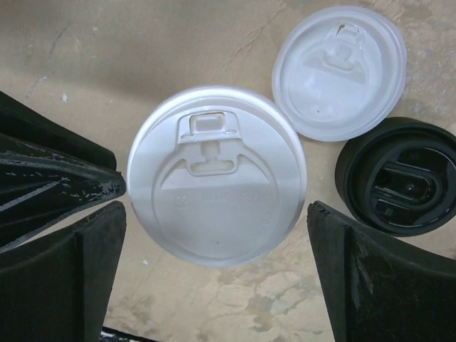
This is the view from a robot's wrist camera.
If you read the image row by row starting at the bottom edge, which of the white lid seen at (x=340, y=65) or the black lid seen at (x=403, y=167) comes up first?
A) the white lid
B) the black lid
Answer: B
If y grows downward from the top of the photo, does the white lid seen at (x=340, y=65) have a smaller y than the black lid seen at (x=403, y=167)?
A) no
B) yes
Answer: B
